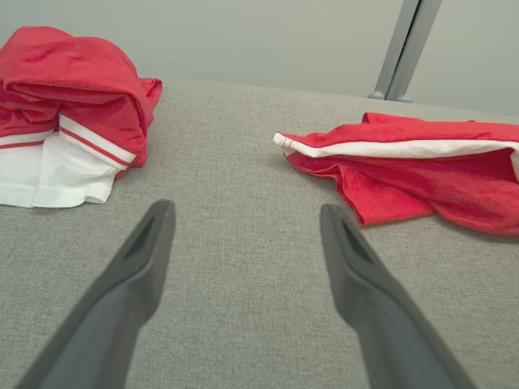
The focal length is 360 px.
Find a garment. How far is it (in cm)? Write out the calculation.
Pixel: (512, 179)
Edge pixels: (472, 228), (488, 123)
Apparent size = √((488 − 472)² + (228 − 123)²) = 106 px
Physical size ≈ 8.3 cm
Depth = focal length × physical size / apparent size = 360 × 8.3 / 106 = 28.2 cm
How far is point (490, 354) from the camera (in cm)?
22.8
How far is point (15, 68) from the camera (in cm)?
26.0
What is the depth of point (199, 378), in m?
0.210
